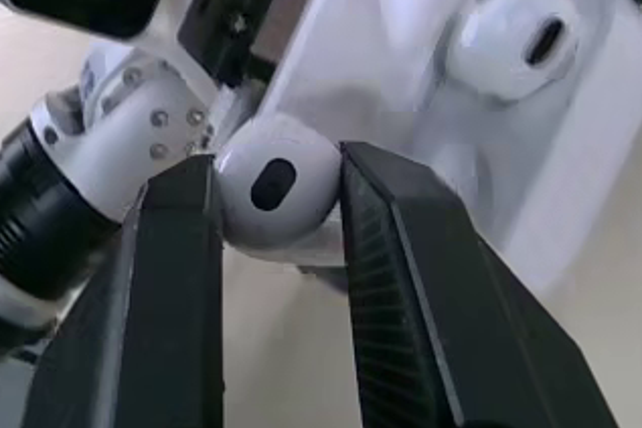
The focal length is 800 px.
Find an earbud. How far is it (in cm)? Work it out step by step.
Location: (515, 39)
Edges: (463, 12), (570, 60)
Apparent size = sqrt((570 - 463)^2 + (60 - 12)^2) = 117 px
Real size: about 1.7 cm
Distance from the camera = focal length * real size / apparent size = 800 * 1.7 / 117 = 11.6 cm
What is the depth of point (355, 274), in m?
0.084
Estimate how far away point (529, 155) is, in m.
0.121
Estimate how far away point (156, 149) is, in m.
0.271
